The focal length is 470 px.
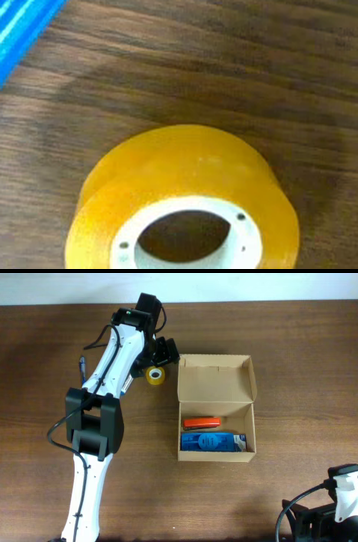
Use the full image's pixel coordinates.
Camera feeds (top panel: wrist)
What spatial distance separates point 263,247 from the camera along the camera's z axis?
11.5cm

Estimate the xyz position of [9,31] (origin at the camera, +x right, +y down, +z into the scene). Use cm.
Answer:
(-3.2, -2.0, 9.9)

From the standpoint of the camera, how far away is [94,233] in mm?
112

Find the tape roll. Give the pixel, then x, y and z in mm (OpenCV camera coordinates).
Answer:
(184, 232), at (2, 28, 135)

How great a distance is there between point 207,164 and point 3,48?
47 millimetres

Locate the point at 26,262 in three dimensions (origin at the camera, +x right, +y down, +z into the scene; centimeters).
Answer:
(-4.0, 3.4, 13.6)

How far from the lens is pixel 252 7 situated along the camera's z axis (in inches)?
4.40

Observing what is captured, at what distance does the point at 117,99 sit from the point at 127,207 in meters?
0.027

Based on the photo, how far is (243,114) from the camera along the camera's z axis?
0.402 ft

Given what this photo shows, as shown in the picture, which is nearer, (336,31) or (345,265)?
(336,31)

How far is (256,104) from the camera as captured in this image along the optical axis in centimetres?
12.1

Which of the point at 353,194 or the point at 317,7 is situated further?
the point at 353,194

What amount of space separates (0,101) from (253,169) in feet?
0.201

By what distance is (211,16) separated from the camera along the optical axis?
0.369ft

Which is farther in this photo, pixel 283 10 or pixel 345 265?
pixel 345 265

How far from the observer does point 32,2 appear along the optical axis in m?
0.097

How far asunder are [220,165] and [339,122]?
0.130 feet

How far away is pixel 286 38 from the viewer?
115 millimetres
